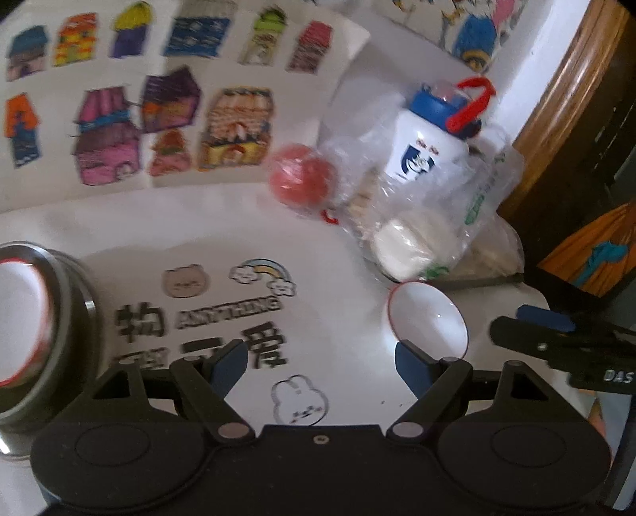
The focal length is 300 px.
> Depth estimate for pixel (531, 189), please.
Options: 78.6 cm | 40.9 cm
40.9 cm
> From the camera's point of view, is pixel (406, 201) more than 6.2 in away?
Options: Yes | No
Yes
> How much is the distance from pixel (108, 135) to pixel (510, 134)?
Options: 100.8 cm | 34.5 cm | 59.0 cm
59.0 cm
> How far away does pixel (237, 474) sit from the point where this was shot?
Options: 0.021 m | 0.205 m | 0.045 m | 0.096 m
0.045 m
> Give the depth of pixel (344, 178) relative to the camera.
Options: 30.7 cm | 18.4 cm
30.7 cm
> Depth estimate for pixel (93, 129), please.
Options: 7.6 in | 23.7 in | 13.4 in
7.6 in
